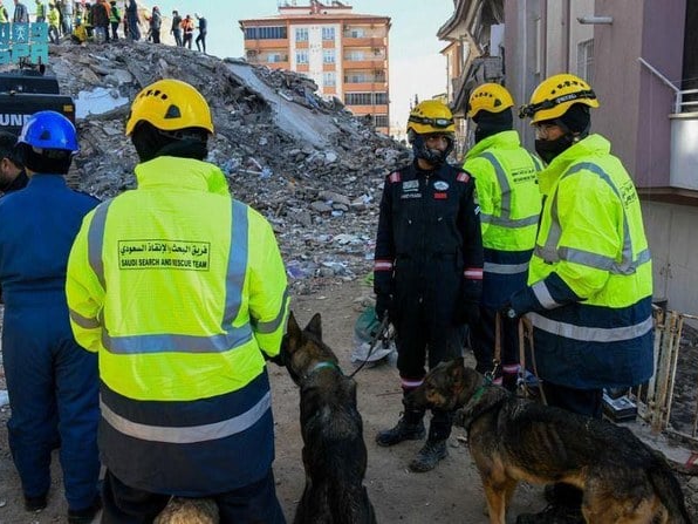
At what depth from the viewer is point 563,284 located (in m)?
2.77

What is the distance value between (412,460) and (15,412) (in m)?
2.31

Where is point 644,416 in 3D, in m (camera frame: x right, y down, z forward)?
(2.16, 1.13, 4.49)

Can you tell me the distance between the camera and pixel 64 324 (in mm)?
3165

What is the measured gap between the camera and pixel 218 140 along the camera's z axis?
16804mm

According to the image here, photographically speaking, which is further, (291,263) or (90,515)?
(291,263)

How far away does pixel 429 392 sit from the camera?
328cm

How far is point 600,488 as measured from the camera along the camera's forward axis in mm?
2559

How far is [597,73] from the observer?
351 inches

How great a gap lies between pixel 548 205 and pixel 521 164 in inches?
51.8

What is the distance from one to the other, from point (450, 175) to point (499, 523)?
6.35 feet

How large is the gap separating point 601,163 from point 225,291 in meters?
1.85

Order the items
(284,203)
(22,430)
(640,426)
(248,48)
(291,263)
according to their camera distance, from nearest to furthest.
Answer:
1. (22,430)
2. (640,426)
3. (291,263)
4. (284,203)
5. (248,48)

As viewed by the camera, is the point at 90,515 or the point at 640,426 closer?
the point at 90,515

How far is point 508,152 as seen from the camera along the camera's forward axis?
4.13 meters

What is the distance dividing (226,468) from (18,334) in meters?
1.84

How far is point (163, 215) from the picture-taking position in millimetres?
1824

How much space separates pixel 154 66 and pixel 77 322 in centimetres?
1860

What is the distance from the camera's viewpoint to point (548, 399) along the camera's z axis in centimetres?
324

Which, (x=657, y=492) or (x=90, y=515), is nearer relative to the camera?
(x=657, y=492)

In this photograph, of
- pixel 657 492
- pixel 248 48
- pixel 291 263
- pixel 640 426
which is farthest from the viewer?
pixel 248 48

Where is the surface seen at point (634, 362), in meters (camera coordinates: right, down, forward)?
(1.34, 0.47, 2.90)

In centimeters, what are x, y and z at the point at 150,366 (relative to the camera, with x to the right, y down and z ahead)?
(-59, 31, 183)
